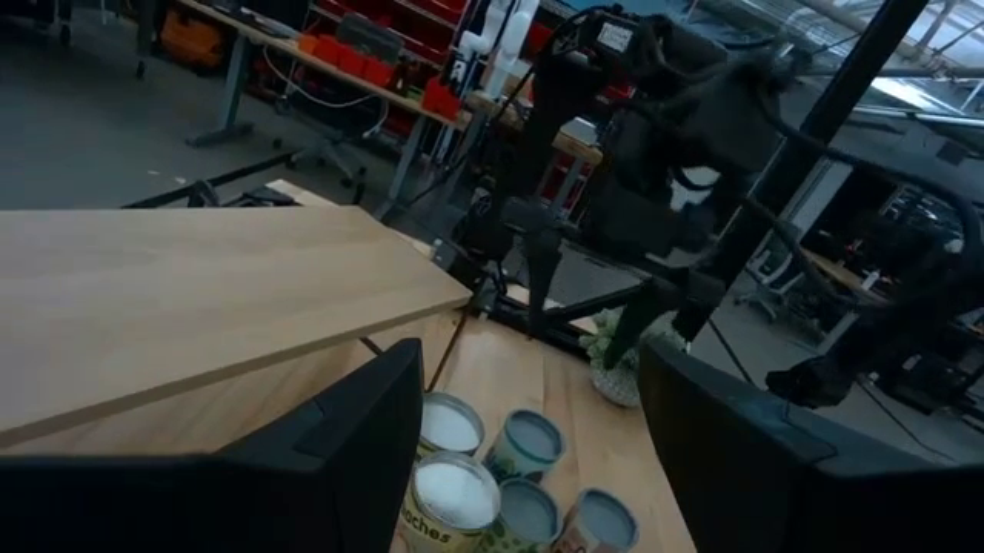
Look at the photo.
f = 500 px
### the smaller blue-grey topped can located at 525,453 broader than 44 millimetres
Yep

